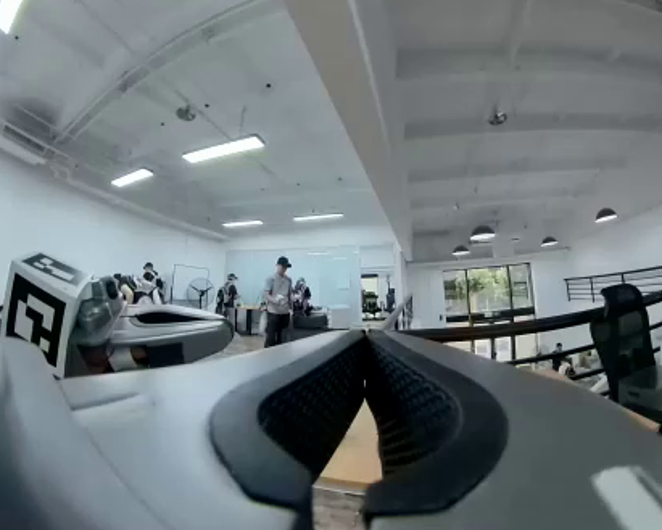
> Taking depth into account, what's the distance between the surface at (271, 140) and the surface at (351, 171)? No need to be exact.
186 centimeters
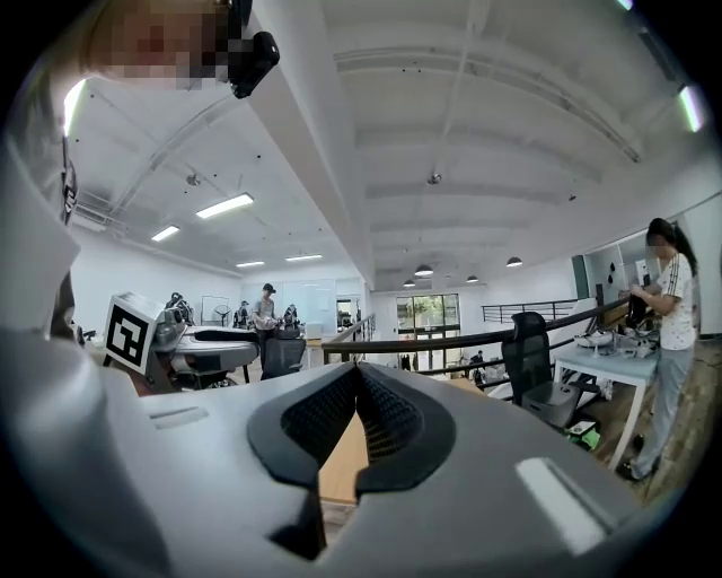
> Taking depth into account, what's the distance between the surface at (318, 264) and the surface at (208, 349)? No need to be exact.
640 centimeters
